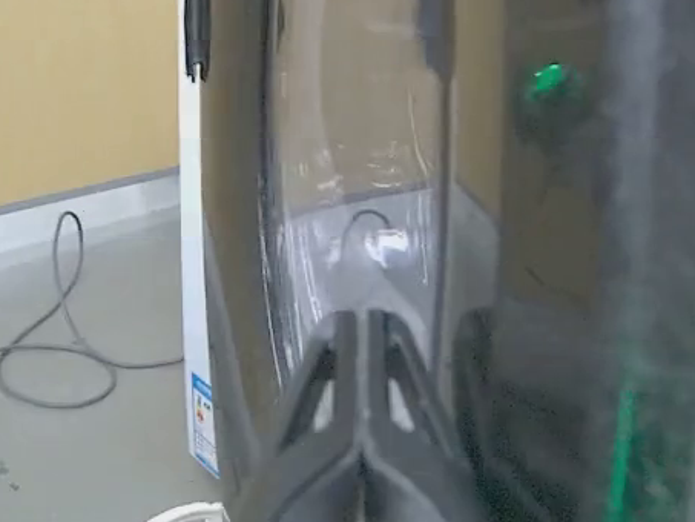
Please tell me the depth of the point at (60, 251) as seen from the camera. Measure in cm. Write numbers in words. one hundred seventeen centimetres
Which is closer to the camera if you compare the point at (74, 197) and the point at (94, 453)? the point at (94, 453)
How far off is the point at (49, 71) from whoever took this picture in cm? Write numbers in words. one hundred seven centimetres
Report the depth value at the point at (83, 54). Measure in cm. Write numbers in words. one hundred nine centimetres
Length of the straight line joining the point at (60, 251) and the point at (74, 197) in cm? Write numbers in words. nine centimetres
